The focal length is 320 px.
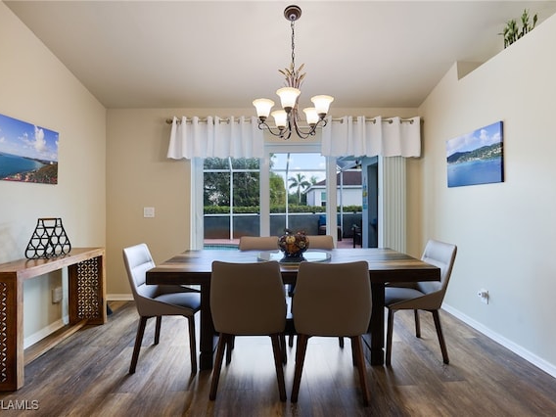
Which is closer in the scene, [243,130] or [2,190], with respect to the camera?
[2,190]

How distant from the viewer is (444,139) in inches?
133

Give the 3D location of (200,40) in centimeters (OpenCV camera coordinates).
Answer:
(-70, -152, 290)

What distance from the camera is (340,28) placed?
2.75 meters

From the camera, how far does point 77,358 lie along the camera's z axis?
2.47 metres

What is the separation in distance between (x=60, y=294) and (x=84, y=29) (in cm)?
238

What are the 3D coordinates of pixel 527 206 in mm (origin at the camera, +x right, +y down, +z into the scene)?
(1865, -19, 2338)

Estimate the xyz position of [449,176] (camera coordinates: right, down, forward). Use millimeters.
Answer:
(1796, -332, 3281)

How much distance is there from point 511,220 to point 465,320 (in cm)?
118

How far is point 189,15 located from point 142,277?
2.14 metres

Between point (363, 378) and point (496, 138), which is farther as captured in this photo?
point (496, 138)

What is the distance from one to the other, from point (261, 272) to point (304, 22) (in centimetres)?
214

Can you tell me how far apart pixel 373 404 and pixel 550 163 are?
1.97m

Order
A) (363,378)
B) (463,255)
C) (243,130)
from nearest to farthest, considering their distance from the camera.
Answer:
(363,378) → (463,255) → (243,130)

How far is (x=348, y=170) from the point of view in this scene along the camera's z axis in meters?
4.40

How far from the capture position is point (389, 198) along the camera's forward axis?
3.90 metres

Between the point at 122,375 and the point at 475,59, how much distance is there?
13.4ft

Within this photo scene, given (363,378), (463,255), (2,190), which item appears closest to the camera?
(363,378)

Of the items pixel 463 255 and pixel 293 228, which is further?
pixel 293 228

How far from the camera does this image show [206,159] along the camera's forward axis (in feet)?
13.3

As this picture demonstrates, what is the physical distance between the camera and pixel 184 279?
1.98 m

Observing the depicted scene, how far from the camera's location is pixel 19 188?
102 inches

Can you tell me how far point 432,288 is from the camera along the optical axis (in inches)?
98.5
